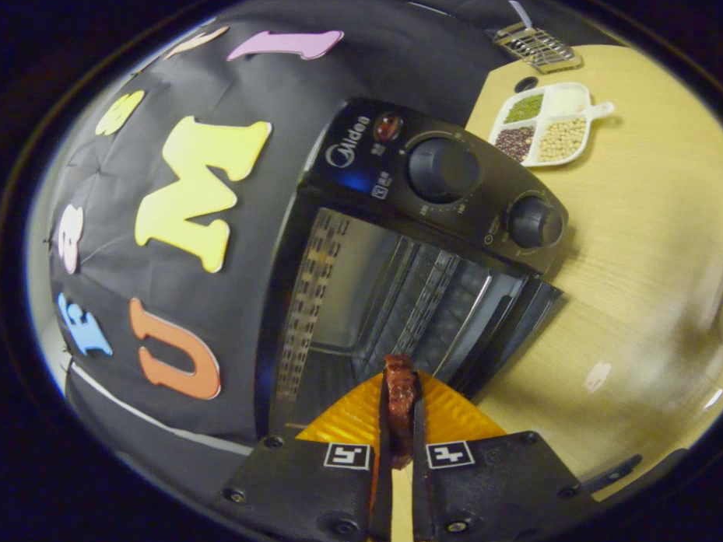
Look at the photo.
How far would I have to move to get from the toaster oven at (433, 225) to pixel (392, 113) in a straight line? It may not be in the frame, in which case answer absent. 6.9 centimeters.
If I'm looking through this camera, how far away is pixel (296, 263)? 12.1 centimeters.
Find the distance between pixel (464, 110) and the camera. 44.9 centimeters.
